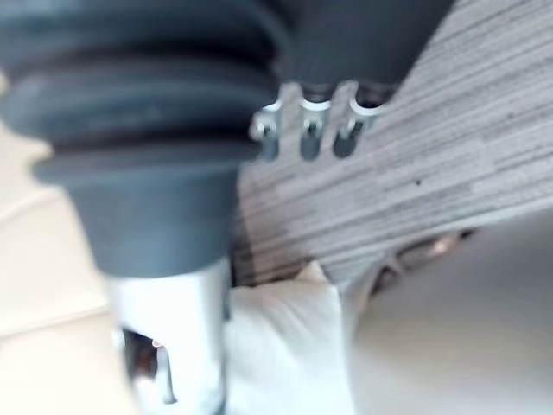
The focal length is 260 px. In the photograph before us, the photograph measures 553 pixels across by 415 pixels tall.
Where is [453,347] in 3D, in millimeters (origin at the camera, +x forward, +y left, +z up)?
(159, -112, -79)

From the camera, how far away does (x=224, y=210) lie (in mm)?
92

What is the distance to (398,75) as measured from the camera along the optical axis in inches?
3.19

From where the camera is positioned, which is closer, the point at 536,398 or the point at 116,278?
the point at 116,278

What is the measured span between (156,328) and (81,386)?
1.192 feet

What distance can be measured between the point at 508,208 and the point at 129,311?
581mm

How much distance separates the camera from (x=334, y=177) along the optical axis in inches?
23.34

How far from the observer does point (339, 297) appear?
562 mm

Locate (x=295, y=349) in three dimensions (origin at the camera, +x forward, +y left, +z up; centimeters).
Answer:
(40.4, -4.1, -20.5)

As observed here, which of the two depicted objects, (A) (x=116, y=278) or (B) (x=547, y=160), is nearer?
(A) (x=116, y=278)

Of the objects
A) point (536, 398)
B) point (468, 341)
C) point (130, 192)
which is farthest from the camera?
point (468, 341)

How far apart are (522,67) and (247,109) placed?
0.645 m

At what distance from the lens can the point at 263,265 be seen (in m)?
0.656

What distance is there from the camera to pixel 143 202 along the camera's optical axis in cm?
7.8

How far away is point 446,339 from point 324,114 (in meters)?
0.158

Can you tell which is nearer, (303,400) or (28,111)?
(28,111)

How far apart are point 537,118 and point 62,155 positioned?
2.129 feet

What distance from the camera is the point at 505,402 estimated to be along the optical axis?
0.419 feet

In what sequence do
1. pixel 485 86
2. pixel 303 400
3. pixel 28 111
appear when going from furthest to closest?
pixel 485 86, pixel 303 400, pixel 28 111

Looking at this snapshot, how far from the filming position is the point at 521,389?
0.122 metres

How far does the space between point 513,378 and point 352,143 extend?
0.144m

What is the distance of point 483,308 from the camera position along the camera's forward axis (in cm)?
15.3

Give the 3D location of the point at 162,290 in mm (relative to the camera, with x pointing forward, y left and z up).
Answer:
(95, 39, -26)
